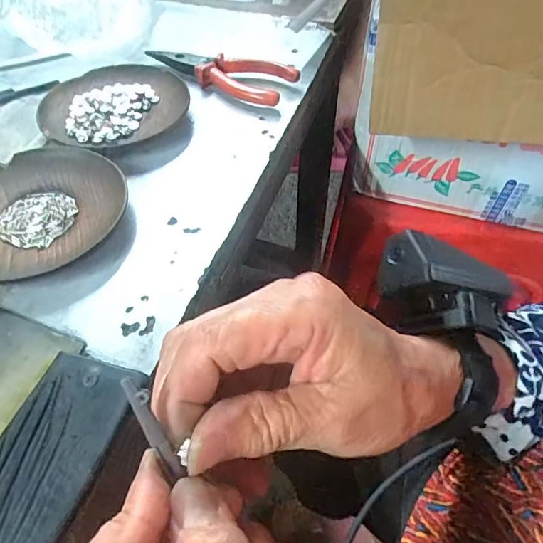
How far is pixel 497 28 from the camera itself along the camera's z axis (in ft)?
1.063

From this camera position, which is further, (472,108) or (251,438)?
(472,108)

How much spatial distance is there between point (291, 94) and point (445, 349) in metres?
0.283

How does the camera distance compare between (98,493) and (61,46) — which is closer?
(98,493)

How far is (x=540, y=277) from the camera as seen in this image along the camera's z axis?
1.680 ft

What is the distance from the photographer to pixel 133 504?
13.5 centimetres

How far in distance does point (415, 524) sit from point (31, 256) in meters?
0.284

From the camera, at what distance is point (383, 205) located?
0.508 meters

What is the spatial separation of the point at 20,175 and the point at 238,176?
15.0 centimetres

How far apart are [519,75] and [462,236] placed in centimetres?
19.2

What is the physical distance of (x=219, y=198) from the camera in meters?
0.321

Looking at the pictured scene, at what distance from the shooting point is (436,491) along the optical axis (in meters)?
0.288

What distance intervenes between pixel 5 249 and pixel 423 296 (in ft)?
0.800

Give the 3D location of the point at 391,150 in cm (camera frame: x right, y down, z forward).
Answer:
(12.0, -12.1, 45.6)

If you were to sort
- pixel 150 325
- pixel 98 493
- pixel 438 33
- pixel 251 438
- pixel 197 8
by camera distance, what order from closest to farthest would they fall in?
pixel 251 438, pixel 98 493, pixel 150 325, pixel 438 33, pixel 197 8

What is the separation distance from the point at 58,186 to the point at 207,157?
0.352 feet

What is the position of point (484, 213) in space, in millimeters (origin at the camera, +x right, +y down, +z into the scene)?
(223, -61, 477)

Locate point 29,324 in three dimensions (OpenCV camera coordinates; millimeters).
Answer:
(-133, 29, 258)

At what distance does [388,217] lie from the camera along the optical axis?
0.507 m

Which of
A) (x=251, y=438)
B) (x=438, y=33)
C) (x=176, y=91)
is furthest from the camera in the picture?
(x=176, y=91)

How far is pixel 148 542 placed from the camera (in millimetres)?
131

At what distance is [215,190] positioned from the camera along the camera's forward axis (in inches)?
12.86

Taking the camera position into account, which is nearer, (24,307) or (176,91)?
(24,307)
